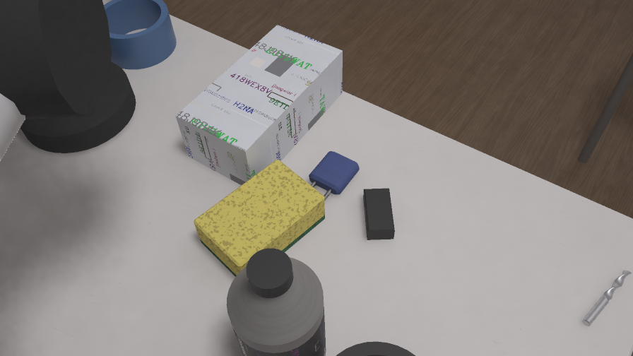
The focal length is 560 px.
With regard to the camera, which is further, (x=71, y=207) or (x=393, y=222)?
(x=71, y=207)

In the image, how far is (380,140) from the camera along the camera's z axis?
618 mm

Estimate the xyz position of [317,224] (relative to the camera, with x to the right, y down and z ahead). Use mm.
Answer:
(1, 46, 550)

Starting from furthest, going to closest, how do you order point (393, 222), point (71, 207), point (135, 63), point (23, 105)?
point (135, 63)
point (71, 207)
point (393, 222)
point (23, 105)

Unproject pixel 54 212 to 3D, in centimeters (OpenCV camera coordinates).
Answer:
(-26.8, 3.6, 57.0)

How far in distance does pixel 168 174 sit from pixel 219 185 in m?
0.06

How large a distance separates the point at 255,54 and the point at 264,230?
21.5 centimetres

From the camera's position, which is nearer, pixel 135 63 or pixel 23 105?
pixel 23 105

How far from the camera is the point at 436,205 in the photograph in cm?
56.2

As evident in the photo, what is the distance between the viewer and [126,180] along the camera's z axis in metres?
0.59

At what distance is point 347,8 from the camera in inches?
84.57

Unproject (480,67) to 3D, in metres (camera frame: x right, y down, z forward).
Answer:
(0.563, -0.380, 1.914)

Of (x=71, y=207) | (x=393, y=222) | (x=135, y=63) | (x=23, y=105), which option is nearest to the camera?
(x=23, y=105)

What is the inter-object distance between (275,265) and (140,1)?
1.650ft

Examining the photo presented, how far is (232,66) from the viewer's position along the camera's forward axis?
1.978 ft

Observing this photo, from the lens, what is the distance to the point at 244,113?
1.832 ft

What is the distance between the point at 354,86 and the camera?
187.4cm

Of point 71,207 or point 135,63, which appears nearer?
point 71,207

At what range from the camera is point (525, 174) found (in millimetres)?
582

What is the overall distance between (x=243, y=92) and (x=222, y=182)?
9.7 centimetres

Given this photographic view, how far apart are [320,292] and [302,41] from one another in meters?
0.33

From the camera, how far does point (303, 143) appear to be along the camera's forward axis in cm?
61.9

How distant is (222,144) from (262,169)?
4.6cm
